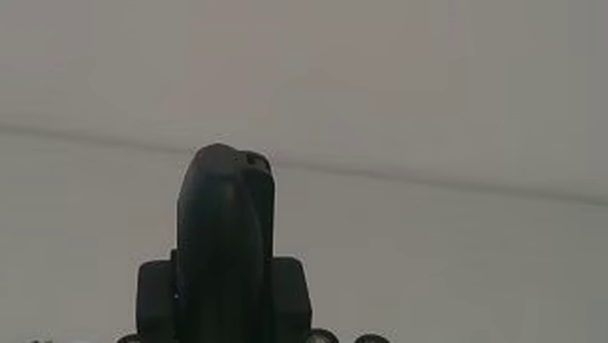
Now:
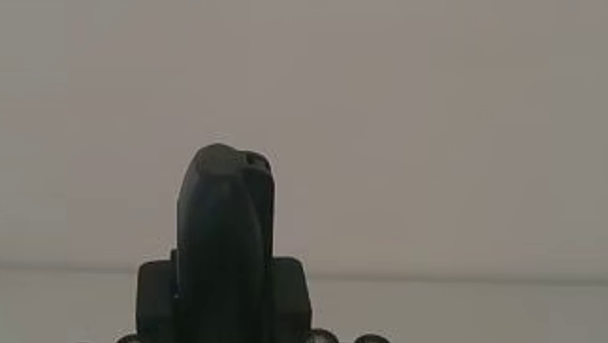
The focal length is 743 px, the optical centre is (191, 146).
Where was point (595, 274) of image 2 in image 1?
[366, 166]
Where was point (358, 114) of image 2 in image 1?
out of view
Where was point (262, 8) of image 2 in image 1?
out of view
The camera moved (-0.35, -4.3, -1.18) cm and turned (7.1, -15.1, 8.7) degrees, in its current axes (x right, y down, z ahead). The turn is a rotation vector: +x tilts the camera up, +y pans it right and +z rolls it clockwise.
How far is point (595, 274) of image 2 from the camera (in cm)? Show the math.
Same point in image 1: (366, 166)
Lens distortion: small
With the camera's turn undone = (366, 166) rotated by (-7.1, 15.1, -8.7) degrees = (603, 220)
Disparity in y = 220 - 274 = -54 px
Pixels from centre = 220 - 146 = 74 px
Depth = (focal length × move down - pixels from centre × move ahead) / disparity = (743 × (-4.3) - 74 × (-1.18)) / (-54) = (-3194.9 - (-87.32)) / (-54) = -3107.58 / (-54) = 57.5 cm
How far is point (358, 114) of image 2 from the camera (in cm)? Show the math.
Same point in image 1: out of view, so can't triangulate
Depth ≈ 58.7 cm
